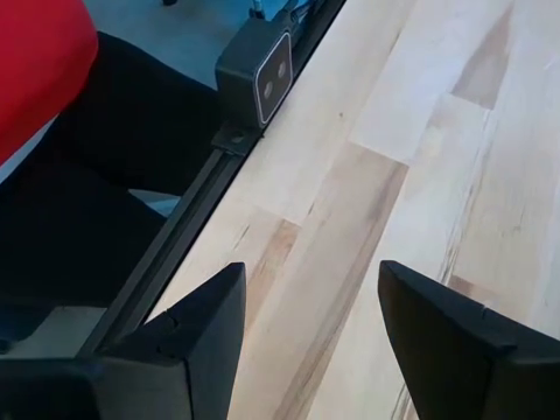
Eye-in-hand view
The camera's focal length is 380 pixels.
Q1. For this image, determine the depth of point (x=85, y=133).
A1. About 0.507m

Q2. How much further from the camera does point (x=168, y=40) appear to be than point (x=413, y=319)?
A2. About 1.343m

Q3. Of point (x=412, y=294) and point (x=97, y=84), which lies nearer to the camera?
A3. Point (x=412, y=294)

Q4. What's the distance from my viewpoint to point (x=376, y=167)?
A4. About 0.237m

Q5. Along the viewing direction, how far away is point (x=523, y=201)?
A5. About 0.229m

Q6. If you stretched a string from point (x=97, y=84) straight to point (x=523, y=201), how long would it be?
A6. About 0.520m

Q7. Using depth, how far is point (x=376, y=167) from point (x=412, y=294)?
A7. About 0.164m

